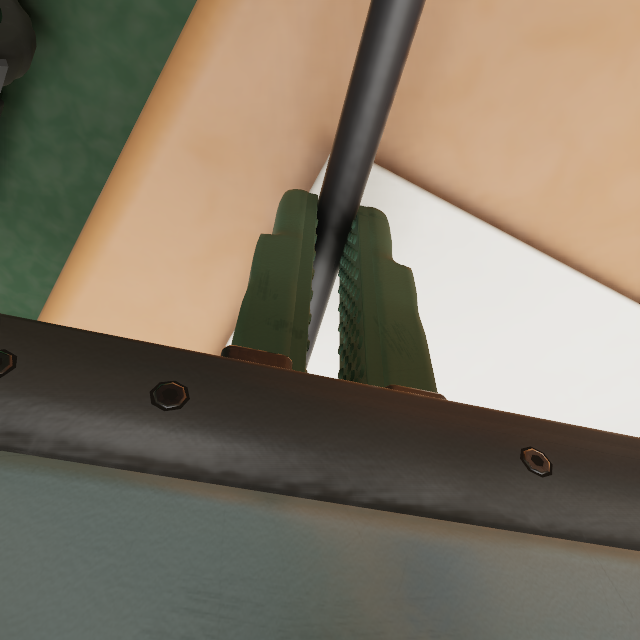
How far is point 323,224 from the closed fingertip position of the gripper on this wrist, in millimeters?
12

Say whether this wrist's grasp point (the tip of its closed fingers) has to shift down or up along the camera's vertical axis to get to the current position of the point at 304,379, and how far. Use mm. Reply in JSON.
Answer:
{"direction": "down", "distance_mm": 38}

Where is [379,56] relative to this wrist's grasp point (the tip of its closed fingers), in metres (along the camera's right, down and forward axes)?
(0.011, -0.032, -0.039)

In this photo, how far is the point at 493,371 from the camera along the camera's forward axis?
0.24 metres

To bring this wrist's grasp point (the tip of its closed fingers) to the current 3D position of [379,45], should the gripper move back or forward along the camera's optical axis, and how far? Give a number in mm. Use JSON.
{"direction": "back", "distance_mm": 40}

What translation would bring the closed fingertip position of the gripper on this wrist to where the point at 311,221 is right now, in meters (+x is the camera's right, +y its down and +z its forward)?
(-0.005, 0.003, -0.021)

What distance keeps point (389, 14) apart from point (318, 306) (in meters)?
0.08

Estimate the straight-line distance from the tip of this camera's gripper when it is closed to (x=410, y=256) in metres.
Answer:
0.06

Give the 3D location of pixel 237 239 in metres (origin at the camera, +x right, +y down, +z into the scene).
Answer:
(-0.035, -0.034, 0.200)

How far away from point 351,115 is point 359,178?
0.053ft

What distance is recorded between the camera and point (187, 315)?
22.8cm

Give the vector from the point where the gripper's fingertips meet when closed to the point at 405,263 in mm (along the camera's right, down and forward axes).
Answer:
(32, 6, 45)

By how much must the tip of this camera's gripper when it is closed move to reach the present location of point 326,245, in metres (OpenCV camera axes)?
(-0.001, 0.007, -0.009)

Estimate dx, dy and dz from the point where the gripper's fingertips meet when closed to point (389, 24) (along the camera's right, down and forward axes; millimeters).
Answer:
(13, -37, -43)

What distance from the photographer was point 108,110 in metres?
0.88

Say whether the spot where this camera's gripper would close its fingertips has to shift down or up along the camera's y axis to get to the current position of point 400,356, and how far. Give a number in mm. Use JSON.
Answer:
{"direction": "down", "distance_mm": 37}

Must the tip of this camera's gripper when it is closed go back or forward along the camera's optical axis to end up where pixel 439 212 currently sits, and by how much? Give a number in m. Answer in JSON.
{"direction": "forward", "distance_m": 0.030}

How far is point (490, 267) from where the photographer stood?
7.71 inches

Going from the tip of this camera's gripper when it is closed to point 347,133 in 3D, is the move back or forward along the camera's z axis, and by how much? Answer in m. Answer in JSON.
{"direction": "back", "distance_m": 0.027}
